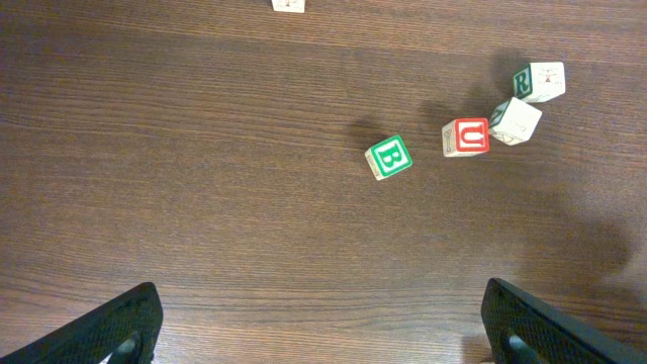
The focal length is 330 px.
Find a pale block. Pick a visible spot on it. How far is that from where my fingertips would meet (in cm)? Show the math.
Where the fingertips would meet: at (320, 298), depth ≈ 9.5 cm
Pale block: at (516, 117), depth ≈ 29.6 cm
Forward = object depth - fingertip depth = 29.6 - 9.5 = 20.1 cm
Right of the fingertips ≈ 17.6 cm
Down from the fingertips ≈ -9.3 cm
Total distance = √(forward² + right² + down²) = √(20.1² + 17.6² + (-9.3)²) = 28.3 cm
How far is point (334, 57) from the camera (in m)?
0.329
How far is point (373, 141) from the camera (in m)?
0.324
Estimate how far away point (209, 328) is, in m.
0.308
